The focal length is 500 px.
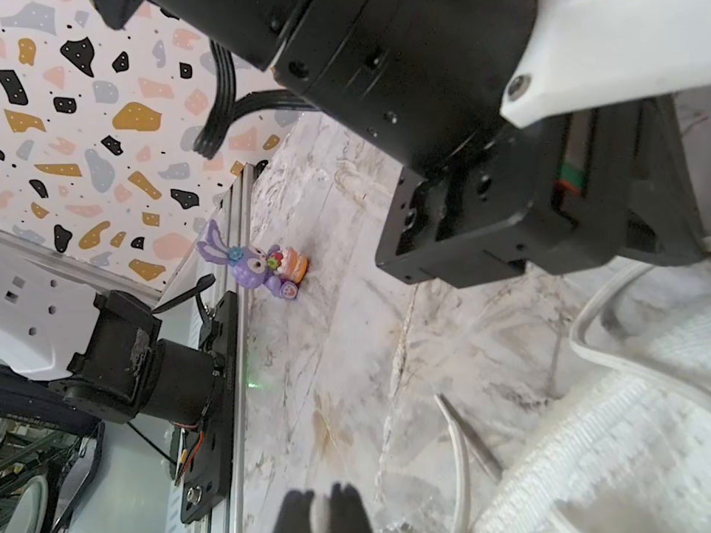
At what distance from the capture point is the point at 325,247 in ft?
1.33

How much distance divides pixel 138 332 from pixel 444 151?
36.8cm

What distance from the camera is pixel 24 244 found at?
2.337ft

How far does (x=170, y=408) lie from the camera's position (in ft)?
1.42

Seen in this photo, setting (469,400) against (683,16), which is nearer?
(683,16)

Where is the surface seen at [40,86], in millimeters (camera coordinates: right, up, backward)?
(-385, 206, -568)

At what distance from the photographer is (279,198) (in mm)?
530

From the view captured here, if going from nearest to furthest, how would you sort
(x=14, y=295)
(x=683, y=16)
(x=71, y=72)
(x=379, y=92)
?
1. (x=683, y=16)
2. (x=379, y=92)
3. (x=14, y=295)
4. (x=71, y=72)

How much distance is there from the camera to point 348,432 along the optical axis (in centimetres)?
30.5

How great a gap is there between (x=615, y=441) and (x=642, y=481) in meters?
0.01

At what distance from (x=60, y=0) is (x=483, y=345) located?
1.845 feet

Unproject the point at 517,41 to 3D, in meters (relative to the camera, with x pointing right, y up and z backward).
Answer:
(0.037, 0.048, -0.113)

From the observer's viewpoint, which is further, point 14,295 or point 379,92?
point 14,295

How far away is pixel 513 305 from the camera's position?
0.790 feet

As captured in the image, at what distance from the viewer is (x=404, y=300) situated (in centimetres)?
30.5

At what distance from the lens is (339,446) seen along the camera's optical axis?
30.6 cm

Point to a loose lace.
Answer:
(461, 467)

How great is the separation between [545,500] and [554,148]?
0.10 metres
